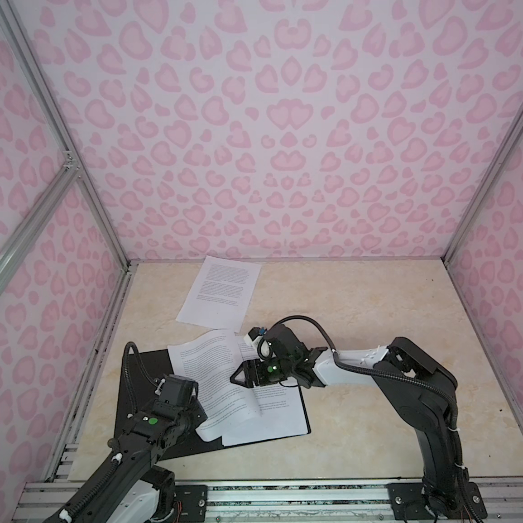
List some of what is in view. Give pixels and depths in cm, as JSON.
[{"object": "aluminium base rail", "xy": [230, 503], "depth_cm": 76.3}]
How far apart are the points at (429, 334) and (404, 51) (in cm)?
76.1
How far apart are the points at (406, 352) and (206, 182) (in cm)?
76.8
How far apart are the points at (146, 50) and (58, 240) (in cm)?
52.1
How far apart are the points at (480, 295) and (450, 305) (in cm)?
10.3
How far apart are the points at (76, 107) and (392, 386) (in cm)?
97.8
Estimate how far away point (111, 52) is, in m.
0.781
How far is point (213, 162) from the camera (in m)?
0.988
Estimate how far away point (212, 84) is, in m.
0.839
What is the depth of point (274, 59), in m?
0.800
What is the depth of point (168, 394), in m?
0.665
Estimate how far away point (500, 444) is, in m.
0.833
